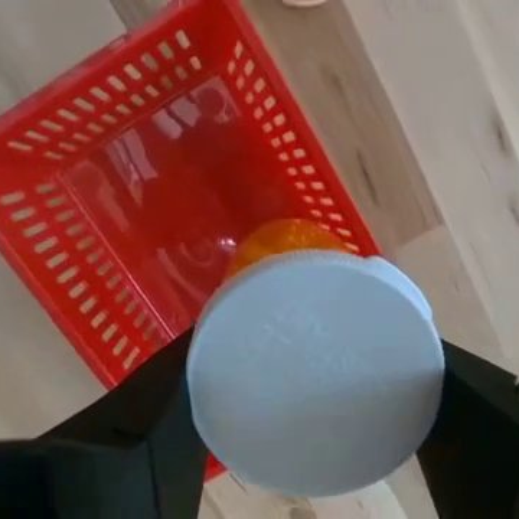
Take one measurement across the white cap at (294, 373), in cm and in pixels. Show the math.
Physical size ~ 4.3 cm
Opposite edges: (188, 373), (443, 373)
Size in pixels = 443 - 188 = 255 px
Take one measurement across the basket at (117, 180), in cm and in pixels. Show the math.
Physical size ~ 10.9 cm
Opposite edges: (19, 274), (300, 114)
Size in pixels = sqrt((300 - 19)**2 + (274 - 114)**2) = 323 px
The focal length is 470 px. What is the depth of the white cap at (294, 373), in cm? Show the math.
Depth = focal length * physical size / size in pixels = 470 * 4.3 / 255 = 7.9 cm
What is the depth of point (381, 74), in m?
0.208
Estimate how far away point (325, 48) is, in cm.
20.4
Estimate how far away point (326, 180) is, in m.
0.163
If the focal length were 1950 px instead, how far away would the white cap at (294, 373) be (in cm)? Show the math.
Depth = focal length * physical size / size in pixels = 1950 * 4.3 / 255 = 32.9 cm
